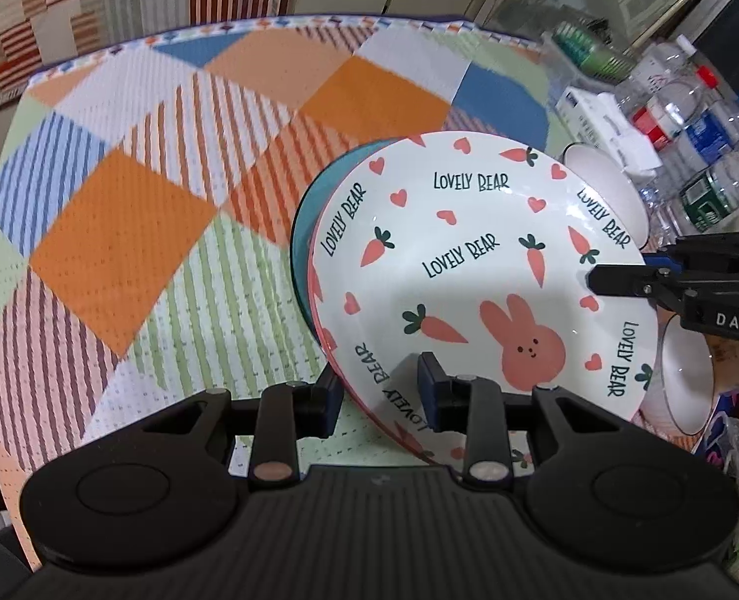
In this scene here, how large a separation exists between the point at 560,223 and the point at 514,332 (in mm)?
76

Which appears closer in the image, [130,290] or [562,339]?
[562,339]

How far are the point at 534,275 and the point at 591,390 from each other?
7.2 centimetres

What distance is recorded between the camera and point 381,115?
310mm

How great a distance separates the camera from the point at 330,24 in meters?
0.346

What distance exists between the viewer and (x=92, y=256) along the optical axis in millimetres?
205

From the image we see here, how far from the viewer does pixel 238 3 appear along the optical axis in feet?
2.465

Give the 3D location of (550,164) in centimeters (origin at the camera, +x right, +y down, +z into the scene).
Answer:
(11.0, -8.2, 19.4)

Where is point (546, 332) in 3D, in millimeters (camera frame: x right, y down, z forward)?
(96, 18, 183)

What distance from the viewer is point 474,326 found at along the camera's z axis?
18.3cm

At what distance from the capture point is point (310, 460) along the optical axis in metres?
0.207

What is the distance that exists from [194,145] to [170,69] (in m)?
0.118

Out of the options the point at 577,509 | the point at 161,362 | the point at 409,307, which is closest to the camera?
the point at 577,509

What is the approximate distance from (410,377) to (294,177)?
18.3cm

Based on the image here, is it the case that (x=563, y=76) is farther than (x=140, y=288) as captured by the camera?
Yes

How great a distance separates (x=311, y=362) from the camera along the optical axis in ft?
0.744

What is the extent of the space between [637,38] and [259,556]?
1.027 meters

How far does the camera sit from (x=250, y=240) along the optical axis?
9.51 inches

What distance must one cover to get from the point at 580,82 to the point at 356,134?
349 mm

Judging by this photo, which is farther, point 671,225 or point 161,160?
point 671,225

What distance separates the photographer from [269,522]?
0.049 metres

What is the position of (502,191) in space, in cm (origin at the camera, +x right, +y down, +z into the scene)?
(7.8, -6.3, 20.0)

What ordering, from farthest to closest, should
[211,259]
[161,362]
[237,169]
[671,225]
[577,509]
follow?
[671,225]
[237,169]
[211,259]
[161,362]
[577,509]
